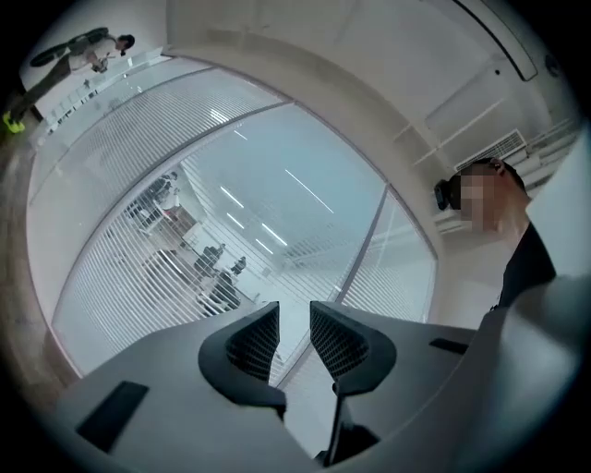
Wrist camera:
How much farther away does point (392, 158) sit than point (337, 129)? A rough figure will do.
about 20 cm
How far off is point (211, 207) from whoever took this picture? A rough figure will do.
about 54 cm
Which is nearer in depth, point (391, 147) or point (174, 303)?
point (174, 303)
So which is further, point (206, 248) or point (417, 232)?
point (417, 232)
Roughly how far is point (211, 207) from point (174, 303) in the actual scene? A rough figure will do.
about 43 cm
